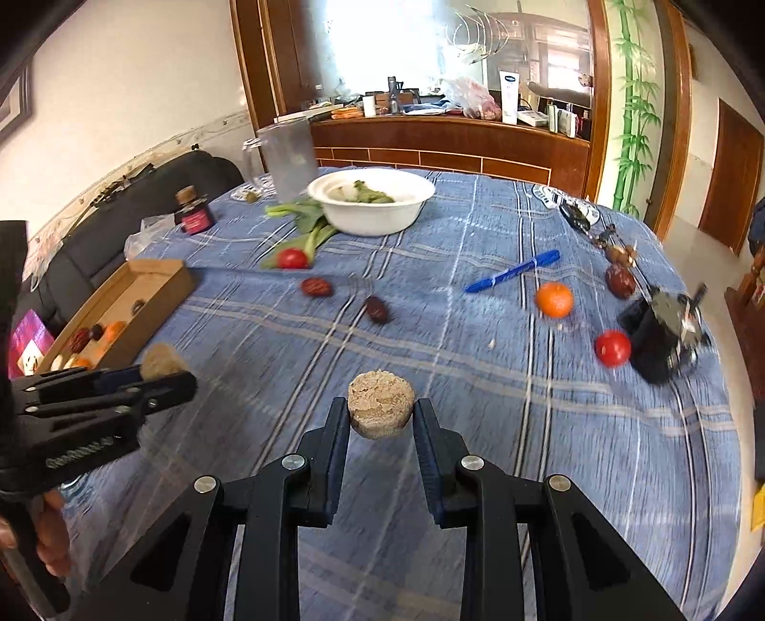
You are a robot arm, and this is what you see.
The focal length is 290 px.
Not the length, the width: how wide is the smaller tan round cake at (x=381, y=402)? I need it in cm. 2.7 cm
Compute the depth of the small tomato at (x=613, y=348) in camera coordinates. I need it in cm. 16.6 cm
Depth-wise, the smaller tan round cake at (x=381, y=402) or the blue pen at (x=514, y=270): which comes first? the smaller tan round cake
